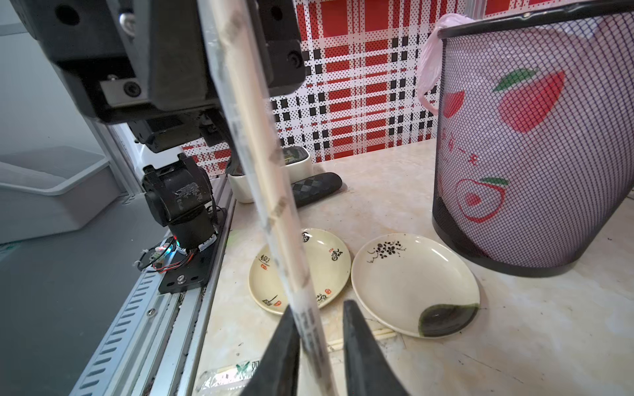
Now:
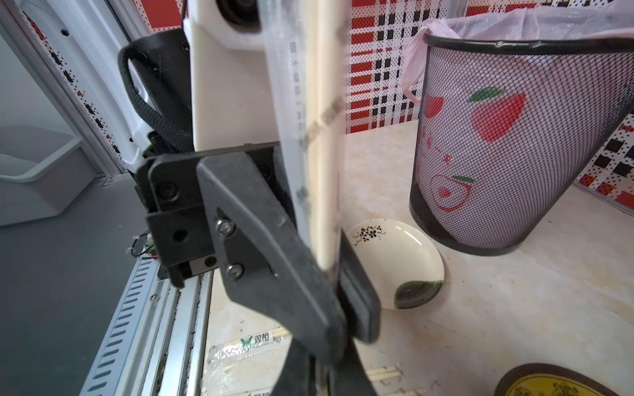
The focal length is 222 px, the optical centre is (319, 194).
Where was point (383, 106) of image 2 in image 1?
[400, 125]
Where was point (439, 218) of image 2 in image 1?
[468, 231]
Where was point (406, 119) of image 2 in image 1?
[425, 138]
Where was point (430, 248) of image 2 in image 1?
[460, 266]
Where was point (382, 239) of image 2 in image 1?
[402, 255]
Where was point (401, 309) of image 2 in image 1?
[427, 337]
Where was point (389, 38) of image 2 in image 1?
[403, 59]
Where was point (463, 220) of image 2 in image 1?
[498, 232]
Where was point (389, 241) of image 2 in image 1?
[410, 257]
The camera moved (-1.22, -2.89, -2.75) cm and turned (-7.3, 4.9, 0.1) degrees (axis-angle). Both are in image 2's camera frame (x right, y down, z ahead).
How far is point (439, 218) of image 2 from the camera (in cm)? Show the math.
In image 1: (468, 231)
Lens distortion: small
Without the rotation = (468, 231) rotated by (7.3, -4.9, -0.1) degrees = (440, 201)
Shift in y = 201 - 218 = -17 px
Pixels from centre = 201 - 194 = 7 px
Depth = (focal length × move down - pixels from centre × move ahead) / shift = (222 × (-2.89) - 7 × (-2.75)) / (-17) = (-641.58 - (-19.25)) / (-17) = -622.33 / (-17) = 36.6 cm
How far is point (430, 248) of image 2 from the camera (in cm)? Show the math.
In image 1: (460, 266)
Lens distortion: small
Without the rotation = (460, 266) rotated by (7.3, -4.9, -0.1) degrees = (431, 233)
Shift in y = 233 - 248 = -15 px
Pixels from centre = 233 - 194 = 39 px
Depth = (focal length × move down - pixels from centre × move ahead) / shift = (222 × (-2.89) - 39 × (-2.75)) / (-15) = (-641.58 - (-107.25)) / (-15) = -534.33 / (-15) = 35.6 cm
